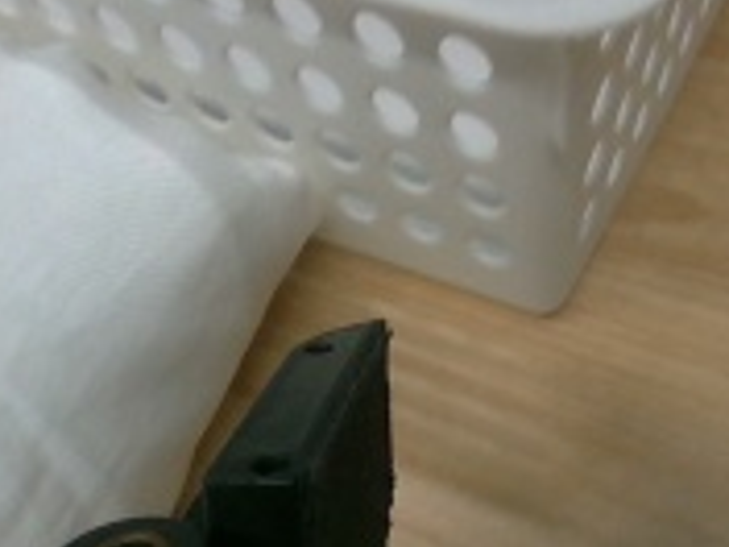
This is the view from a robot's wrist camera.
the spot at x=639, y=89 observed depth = 17.7 cm
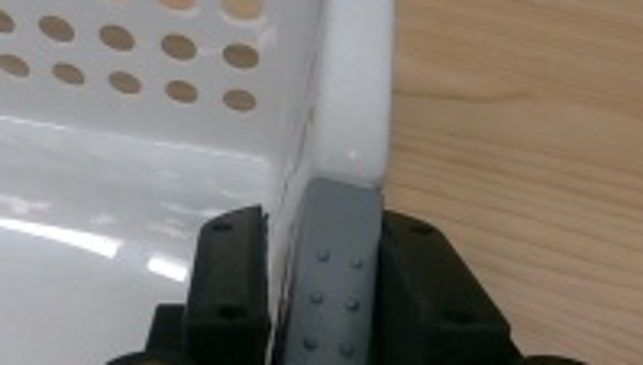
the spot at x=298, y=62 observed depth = 18.2 cm
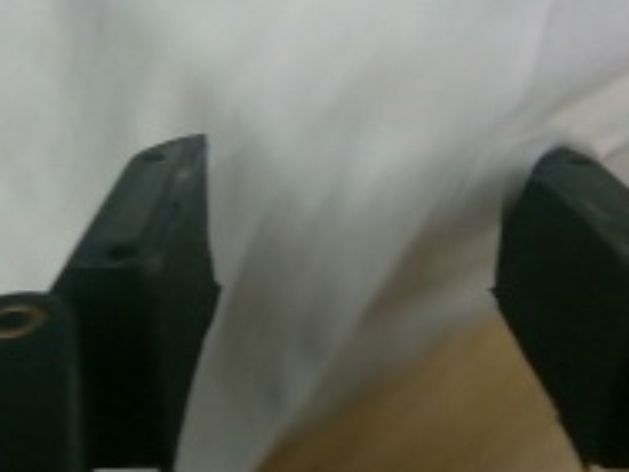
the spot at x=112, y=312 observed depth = 7.6 cm
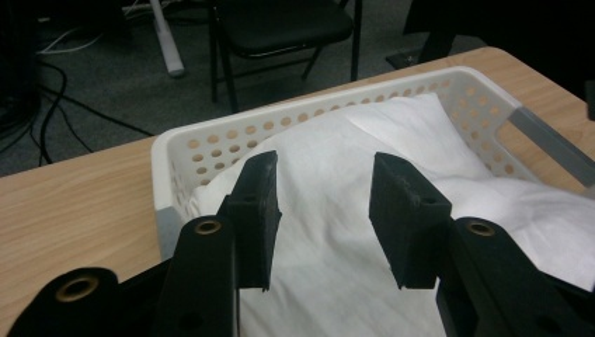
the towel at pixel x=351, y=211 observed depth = 19.6 cm
